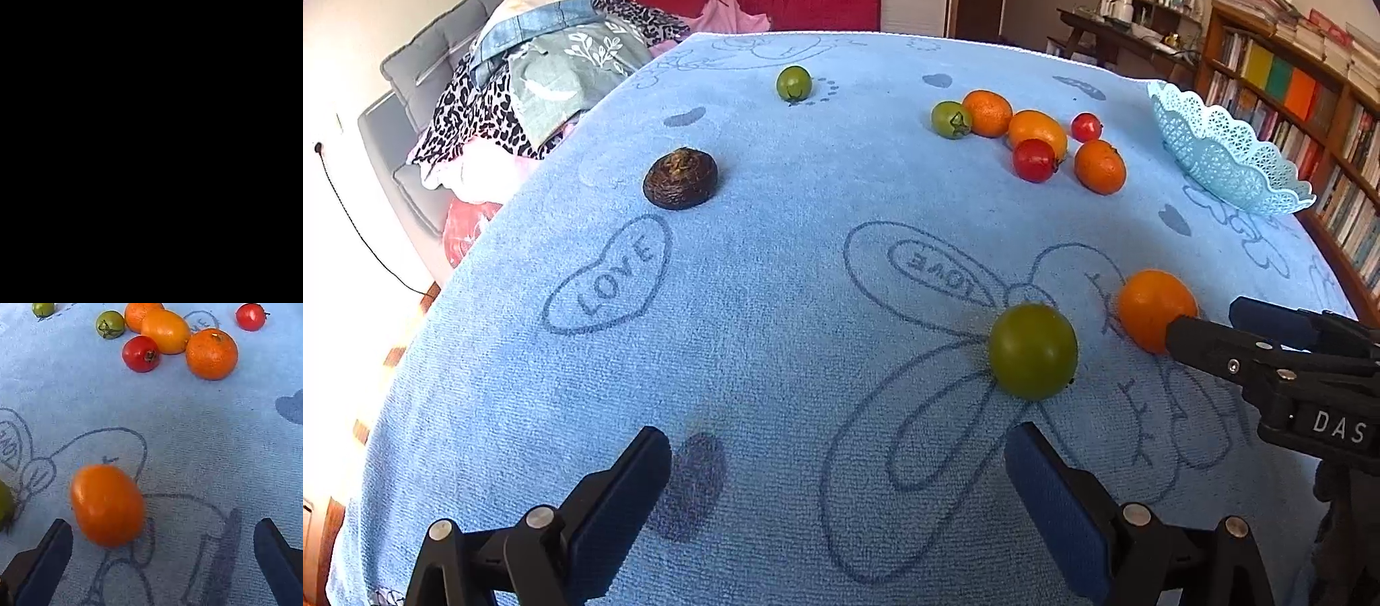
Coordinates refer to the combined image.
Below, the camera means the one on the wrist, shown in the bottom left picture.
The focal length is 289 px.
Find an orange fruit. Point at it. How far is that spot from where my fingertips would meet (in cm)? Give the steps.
Where the fingertips would meet: at (162, 528), depth ≈ 12.9 cm
Orange fruit: at (108, 504), depth ≈ 12.0 cm
Ahead = object depth − fingertip depth = 12.0 − 12.9 = -0.9 cm
Right of the fingertips ≈ -2.3 cm
Down from the fingertips ≈ -1.2 cm
Distance = √(ahead² + right² + down²) = √((-0.9)² + (-2.3)² + (-1.2)²) = 2.7 cm
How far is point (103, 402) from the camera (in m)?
0.206
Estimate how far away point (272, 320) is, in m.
0.255
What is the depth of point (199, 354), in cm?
19.0
